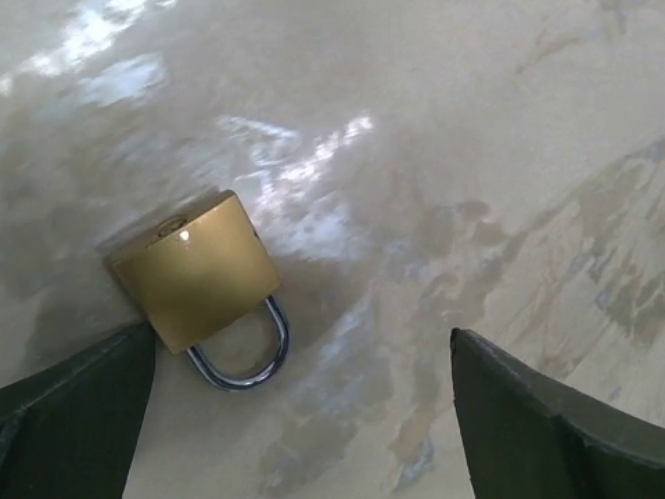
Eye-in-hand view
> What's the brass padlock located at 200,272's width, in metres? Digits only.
0.036
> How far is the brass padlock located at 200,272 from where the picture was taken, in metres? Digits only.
0.139
